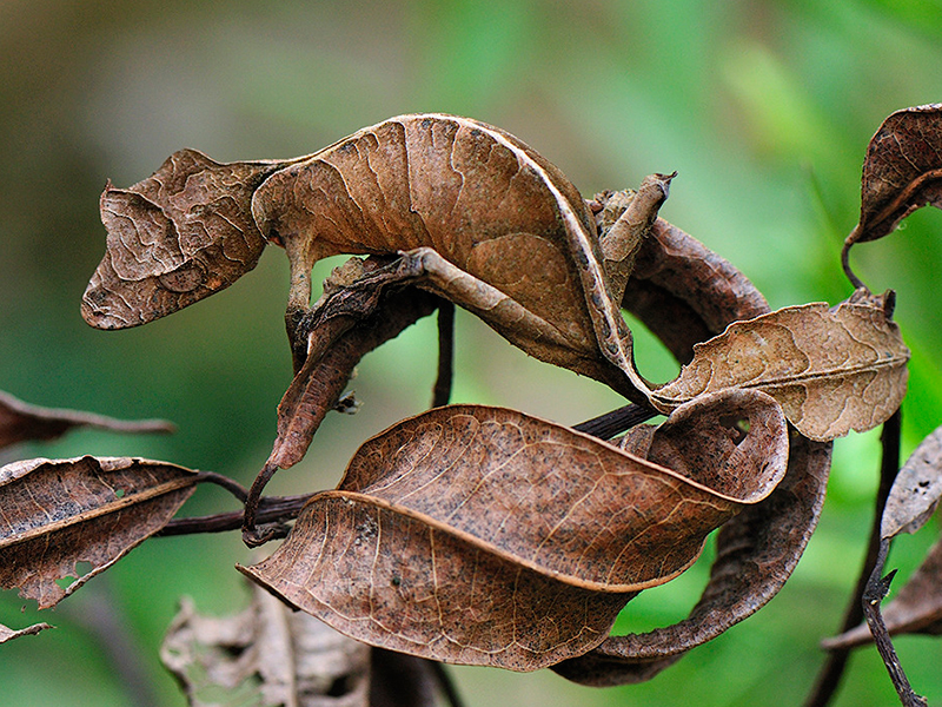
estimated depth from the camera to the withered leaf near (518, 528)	11 centimeters
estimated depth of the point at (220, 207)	13 centimeters
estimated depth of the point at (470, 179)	12 centimeters
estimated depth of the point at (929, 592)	15 centimeters
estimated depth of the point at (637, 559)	11 centimeters
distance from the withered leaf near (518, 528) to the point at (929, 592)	7 centimeters
